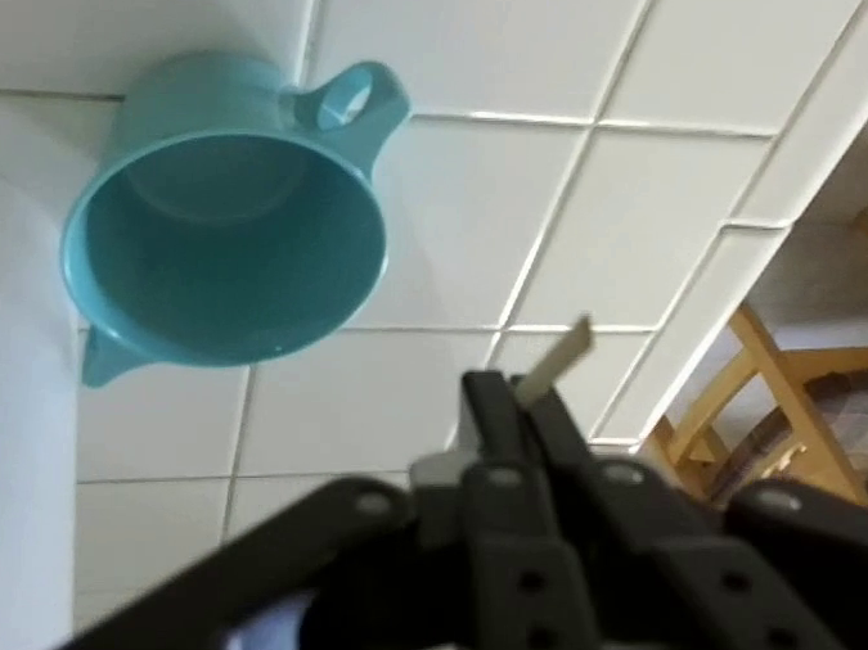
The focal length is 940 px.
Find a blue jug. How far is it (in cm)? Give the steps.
Location: (223, 244)
Endpoints: (216, 53), (262, 358)
Apparent size = sqrt((262 - 216)^2 + (358 - 53)^2) = 308 px
Physical size ≈ 9.7 cm
Distance from the camera = focal length * physical size / apparent size = 940 * 9.7 / 308 = 29.6 cm
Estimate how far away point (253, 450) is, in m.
0.466
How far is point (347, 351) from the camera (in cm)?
42.0
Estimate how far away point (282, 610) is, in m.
0.101
